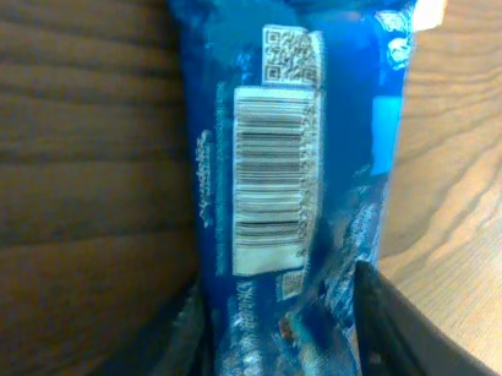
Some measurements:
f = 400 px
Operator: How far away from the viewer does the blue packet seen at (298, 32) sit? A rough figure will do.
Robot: The camera is 77 mm from the blue packet seen at (298, 32).
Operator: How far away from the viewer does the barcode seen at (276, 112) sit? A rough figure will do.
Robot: The camera is 76 mm from the barcode seen at (276, 112).
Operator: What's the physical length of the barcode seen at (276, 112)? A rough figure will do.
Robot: 36 mm end to end.
